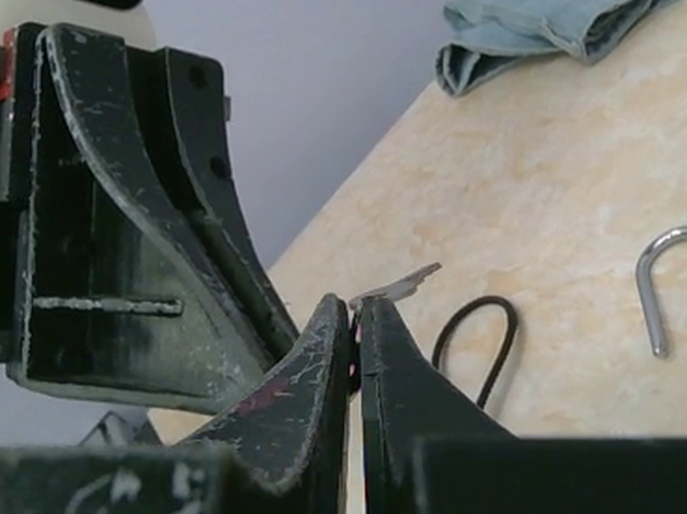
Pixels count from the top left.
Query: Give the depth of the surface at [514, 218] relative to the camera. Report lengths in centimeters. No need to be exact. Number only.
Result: 51
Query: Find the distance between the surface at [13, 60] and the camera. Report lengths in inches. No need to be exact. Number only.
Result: 8
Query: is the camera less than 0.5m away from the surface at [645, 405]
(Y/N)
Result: Y
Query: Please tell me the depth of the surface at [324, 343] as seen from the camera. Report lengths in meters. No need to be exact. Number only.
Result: 0.11
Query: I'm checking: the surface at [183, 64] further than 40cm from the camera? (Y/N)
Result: N
